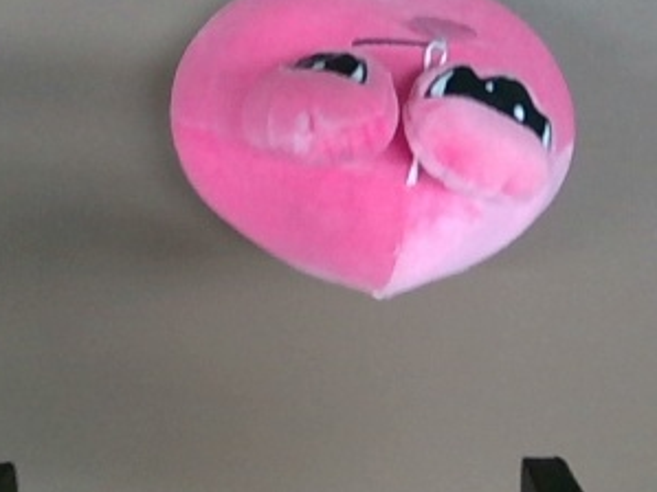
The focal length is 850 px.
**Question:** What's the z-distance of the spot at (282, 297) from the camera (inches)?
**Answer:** 19.9

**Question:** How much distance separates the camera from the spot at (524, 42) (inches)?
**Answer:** 14.7

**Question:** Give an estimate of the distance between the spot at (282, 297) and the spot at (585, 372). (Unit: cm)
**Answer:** 18.6

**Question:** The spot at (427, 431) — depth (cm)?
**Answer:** 53.1

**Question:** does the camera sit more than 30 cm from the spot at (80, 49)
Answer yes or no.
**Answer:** Yes.

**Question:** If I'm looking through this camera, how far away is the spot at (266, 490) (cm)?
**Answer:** 54.8

